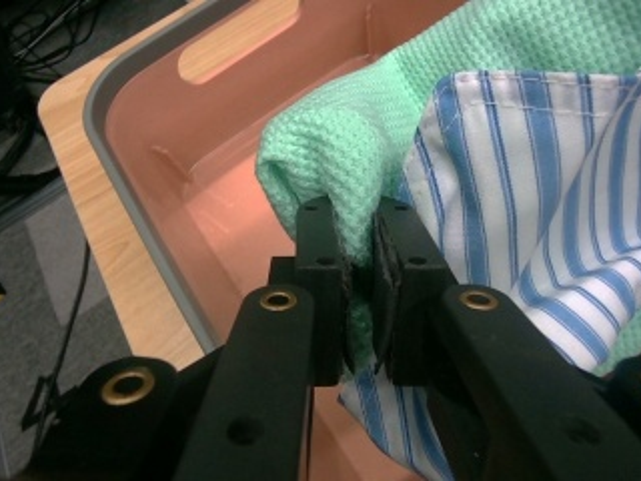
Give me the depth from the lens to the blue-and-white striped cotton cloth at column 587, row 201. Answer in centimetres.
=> 10.2
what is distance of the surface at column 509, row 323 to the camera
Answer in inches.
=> 2.7
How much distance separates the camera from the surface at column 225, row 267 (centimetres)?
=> 25.9
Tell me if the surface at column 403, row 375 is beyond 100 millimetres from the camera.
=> No.
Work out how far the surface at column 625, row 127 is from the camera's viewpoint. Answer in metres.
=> 0.097
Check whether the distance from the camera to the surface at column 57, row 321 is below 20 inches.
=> No.
